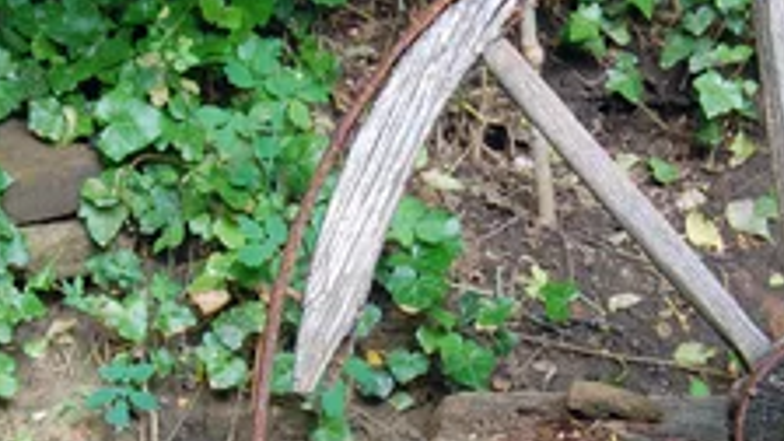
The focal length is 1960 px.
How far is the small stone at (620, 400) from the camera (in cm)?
341.4
